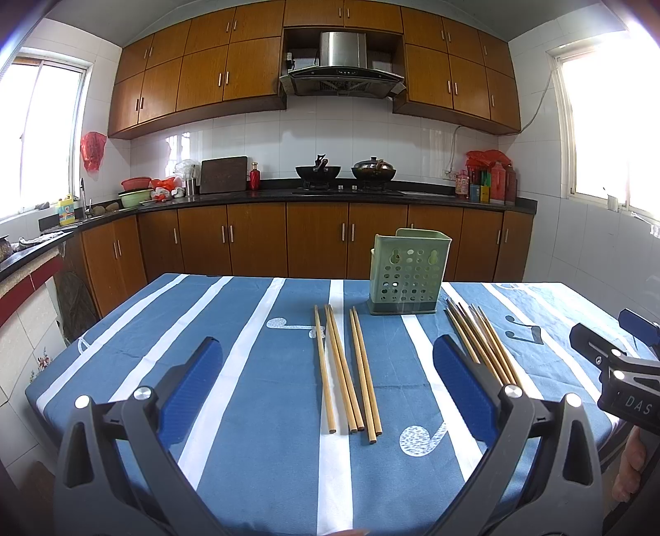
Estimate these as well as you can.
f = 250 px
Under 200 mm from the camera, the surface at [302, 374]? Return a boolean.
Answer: false
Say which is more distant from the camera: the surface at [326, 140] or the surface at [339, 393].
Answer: The surface at [326, 140] is further.
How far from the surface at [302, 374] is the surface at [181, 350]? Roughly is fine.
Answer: Straight line: 181 mm.
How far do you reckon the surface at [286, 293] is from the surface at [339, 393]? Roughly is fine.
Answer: Around 276 mm.
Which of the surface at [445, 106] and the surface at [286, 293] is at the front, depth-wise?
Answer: The surface at [286, 293] sits closer.
